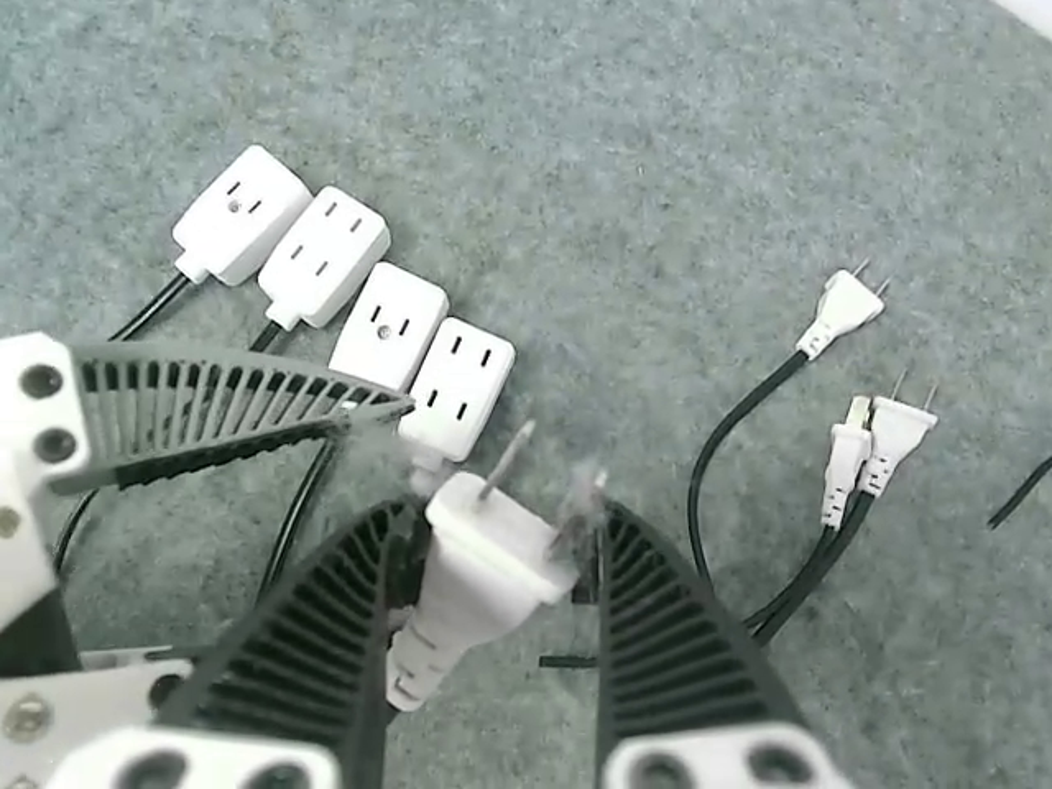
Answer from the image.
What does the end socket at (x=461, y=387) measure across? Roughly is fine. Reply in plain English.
The real width of the end socket at (x=461, y=387) is roughly 0.03 meters.
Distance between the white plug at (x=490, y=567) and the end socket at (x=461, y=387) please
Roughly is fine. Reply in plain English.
The 3D distance between the white plug at (x=490, y=567) and the end socket at (x=461, y=387) comes to 0.16 meters.
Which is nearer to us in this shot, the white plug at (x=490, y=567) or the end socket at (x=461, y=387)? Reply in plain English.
Between the white plug at (x=490, y=567) and the end socket at (x=461, y=387), the lens is nearest to the white plug.
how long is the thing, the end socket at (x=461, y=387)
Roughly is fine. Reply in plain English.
Taking its longest dimension, the end socket at (x=461, y=387) measures about 0.05 meters.
